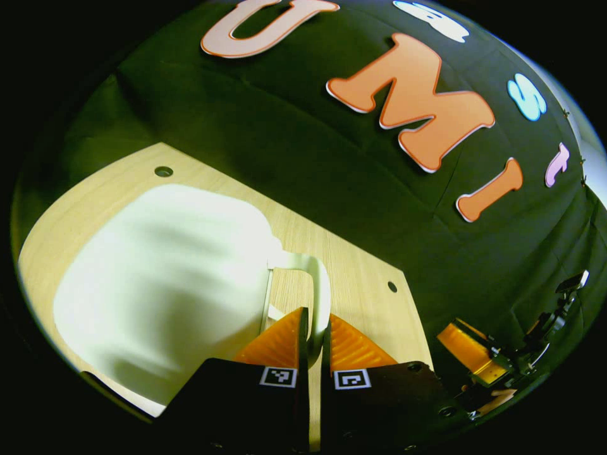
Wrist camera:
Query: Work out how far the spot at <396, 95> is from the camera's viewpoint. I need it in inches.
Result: The spot at <396, 95> sits about 12.9 inches away.
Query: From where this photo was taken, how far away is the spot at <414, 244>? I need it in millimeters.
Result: I'd say 669 millimeters.
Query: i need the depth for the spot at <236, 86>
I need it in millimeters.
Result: I'd estimate 363 millimeters.
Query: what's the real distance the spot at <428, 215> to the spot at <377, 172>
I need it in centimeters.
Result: It's about 24.9 centimeters.
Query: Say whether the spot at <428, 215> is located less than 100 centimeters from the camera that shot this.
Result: yes
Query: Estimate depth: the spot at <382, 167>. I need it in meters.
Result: About 0.485 meters.
